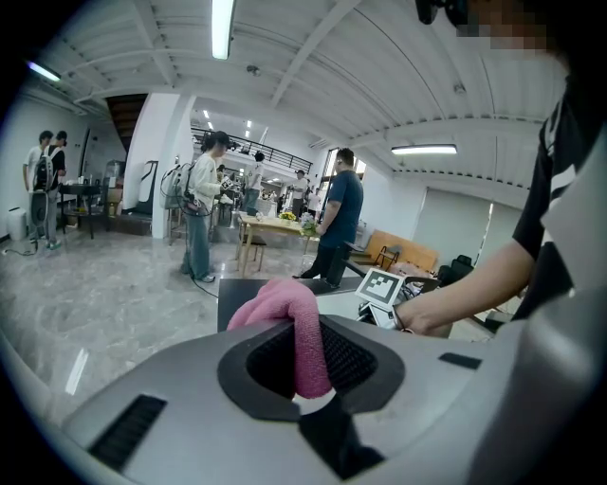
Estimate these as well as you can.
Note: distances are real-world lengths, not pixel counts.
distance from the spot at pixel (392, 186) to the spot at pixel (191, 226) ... 4.92 m
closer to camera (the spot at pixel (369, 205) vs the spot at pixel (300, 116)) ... The spot at pixel (300, 116)
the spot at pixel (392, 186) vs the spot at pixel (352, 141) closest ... The spot at pixel (352, 141)
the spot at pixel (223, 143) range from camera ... 1.09 m
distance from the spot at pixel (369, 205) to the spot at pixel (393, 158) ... 1.76 m
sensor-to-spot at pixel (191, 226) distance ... 1.17 m
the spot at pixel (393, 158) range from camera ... 3.00 m
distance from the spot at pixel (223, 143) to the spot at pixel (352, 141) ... 2.92 m
